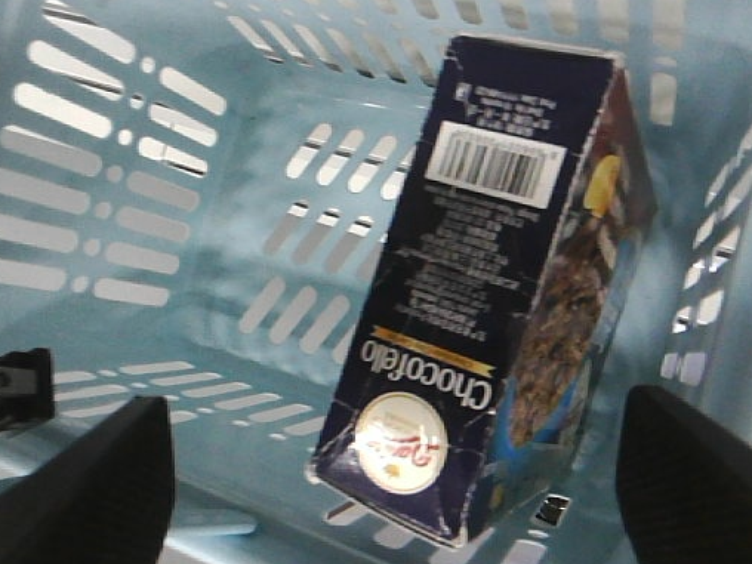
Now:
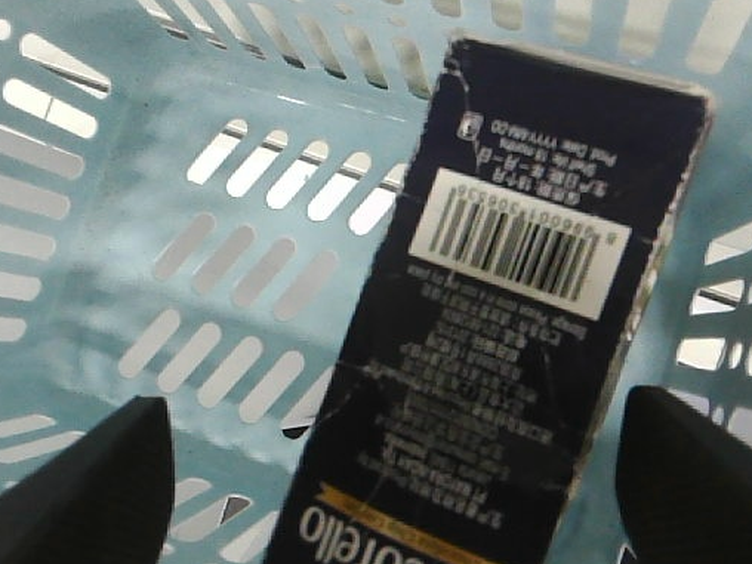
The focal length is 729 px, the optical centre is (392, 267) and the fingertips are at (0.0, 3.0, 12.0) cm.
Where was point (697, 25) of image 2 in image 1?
[651, 13]
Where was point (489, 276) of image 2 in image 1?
[477, 187]
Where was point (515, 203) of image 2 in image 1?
[493, 139]
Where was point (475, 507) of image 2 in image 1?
[469, 329]
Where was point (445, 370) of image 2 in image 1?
[449, 248]
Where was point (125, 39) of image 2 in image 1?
[235, 67]
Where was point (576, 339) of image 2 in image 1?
[532, 222]
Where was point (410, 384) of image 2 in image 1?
[427, 258]
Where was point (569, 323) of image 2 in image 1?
[528, 212]
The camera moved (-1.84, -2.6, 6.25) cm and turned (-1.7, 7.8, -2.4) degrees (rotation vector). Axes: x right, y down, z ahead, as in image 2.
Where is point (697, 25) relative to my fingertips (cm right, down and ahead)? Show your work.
In image 1: (651, 13)
Lens distortion: small
With the camera's turn undone = (651, 13) rotated by (1.7, -7.8, 2.4) degrees = (556, 8)
Parallax in x = 556 - 697 = -141 px
Pixels from centre = 556 - 392 = 164 px
Depth = (focal length · move right - pixels from centre · move ahead) / parallax = (729 · (-1.84) - 164 · 6.25) / (-141) = (-1341.36 - 1025) / (-141) = -2366.36 / (-141) = 16.8 cm
Right of the camera = (x - centre x) · depth / focal length = (697 - 392) · 16.8 / 729 = 7.0 cm
Down from the camera = (y - centre y) · depth / focal length = (25 - 267) · 16.8 / 729 = -5.6 cm
From the fingertips = (right, down, depth) - fingertips = (7.0, -5.6, 16.8) - (0.0, 3.0, 12.0) = (7.0, -8.6, 4.8) cm
If I closed now, would that point be between the fingertips? no
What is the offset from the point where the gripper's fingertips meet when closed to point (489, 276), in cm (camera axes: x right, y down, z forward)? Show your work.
In image 1: (477, 187)
Lens distortion: small
With the camera's turn undone = (477, 187) rotated by (1.7, -7.8, 2.4) degrees = (381, 167)
Parallax in y = 167 - 276 = -109 px
Pixels from centre = 167 - 267 = -100 px
Depth = (focal length · move down - pixels from centre · move ahead) / parallax = (729 · (-2.6) - (-100) · 6.25) / (-109) = (-1895.4 - (-625)) / (-109) = -1270.4 / (-109) = 11.7 cm
Right of the camera = (x - centre x) · depth / focal length = (489 - 392) · 11.7 / 729 = 1.6 cm
Down from the camera = (y - centre y) · depth / focal length = (276 - 267) · 11.7 / 729 = 0.1 cm
From the fingertips = (right, down, depth) - fingertips = (1.6, 0.1, 11.7) - (0.0, 3.0, 12.0) = (1.6, -2.9, -0.3) cm
If I closed now, would that point be between the fingertips? no
